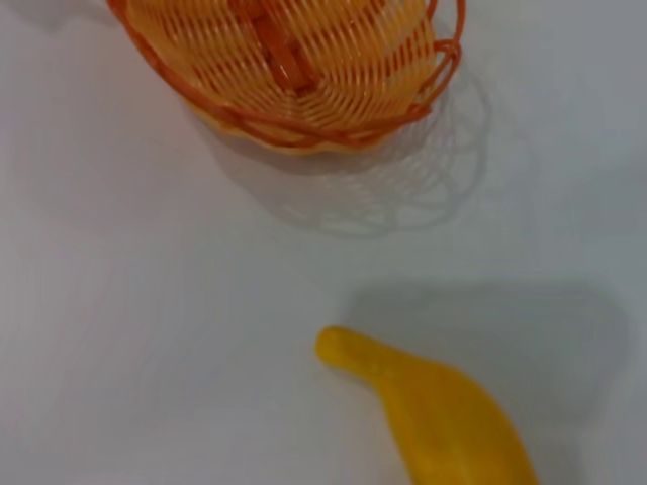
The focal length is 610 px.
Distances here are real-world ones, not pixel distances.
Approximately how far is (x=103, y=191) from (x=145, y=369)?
7.2cm

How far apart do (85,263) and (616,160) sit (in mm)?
214

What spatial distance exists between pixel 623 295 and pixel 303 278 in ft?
0.393

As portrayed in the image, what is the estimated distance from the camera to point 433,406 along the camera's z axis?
0.570 feet

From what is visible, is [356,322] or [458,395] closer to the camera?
[458,395]

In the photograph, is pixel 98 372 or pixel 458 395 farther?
pixel 98 372

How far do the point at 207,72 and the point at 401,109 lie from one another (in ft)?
0.263

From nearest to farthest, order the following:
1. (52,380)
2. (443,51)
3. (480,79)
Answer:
(52,380) → (443,51) → (480,79)

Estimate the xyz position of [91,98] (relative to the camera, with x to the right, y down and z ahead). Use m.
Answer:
(-0.097, -0.059, 0.251)

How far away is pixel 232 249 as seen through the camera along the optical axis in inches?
8.97

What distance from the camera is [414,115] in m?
0.205

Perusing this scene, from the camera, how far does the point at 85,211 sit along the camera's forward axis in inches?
9.06

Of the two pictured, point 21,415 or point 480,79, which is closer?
point 21,415

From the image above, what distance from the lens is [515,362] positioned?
0.217 m

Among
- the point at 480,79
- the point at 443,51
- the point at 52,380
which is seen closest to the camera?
the point at 52,380

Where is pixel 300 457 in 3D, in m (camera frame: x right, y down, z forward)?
(-0.009, 0.069, 0.199)

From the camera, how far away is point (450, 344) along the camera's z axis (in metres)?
0.218

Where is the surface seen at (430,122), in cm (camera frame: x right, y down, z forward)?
(4.2, -5.1, 25.8)

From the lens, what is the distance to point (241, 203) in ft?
0.774

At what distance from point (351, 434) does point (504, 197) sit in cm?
11.2

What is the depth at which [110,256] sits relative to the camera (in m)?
0.223

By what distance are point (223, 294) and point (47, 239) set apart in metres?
0.068

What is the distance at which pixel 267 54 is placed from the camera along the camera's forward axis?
258 mm
